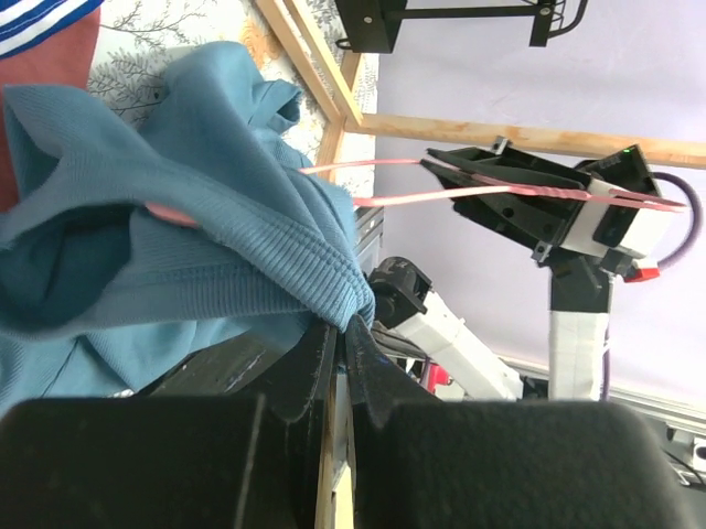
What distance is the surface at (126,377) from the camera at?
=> around 27.3 centimetres
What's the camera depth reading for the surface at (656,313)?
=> around 75.7 centimetres
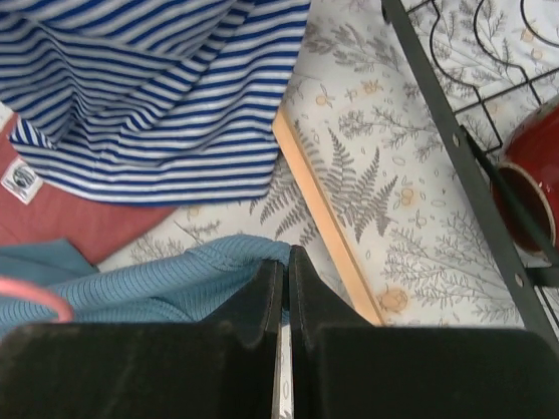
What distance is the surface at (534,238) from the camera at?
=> around 20.8 centimetres
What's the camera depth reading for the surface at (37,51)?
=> around 26.2 centimetres
